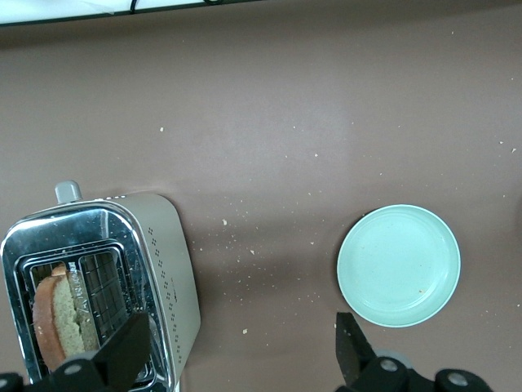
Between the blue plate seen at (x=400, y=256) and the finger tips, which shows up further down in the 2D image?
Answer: the finger tips
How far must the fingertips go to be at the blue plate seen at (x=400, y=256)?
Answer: 424 mm
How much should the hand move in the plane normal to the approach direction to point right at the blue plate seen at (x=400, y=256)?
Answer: right 233 mm, then down 62 mm
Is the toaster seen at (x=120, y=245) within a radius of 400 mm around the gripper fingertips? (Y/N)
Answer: Y
